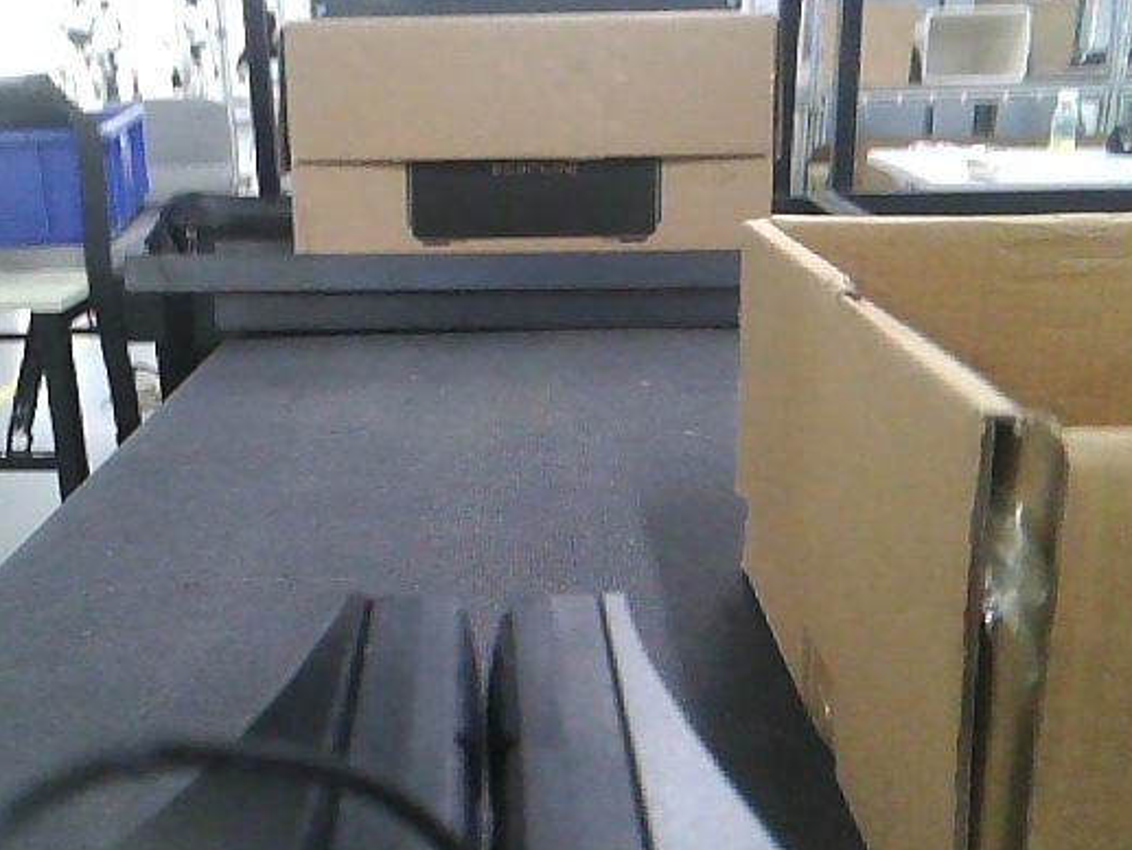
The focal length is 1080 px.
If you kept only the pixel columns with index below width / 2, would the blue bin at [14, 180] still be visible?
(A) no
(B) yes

B

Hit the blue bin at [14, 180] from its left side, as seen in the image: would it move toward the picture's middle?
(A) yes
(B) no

A

